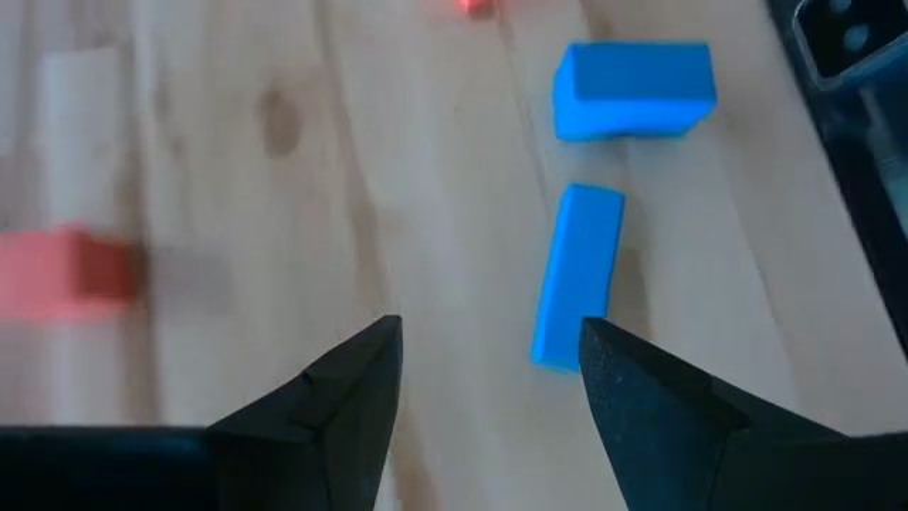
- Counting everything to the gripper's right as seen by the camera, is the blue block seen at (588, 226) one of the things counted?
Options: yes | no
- yes
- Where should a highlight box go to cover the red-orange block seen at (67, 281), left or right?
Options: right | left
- left
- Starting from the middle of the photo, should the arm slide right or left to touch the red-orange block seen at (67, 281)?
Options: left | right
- left
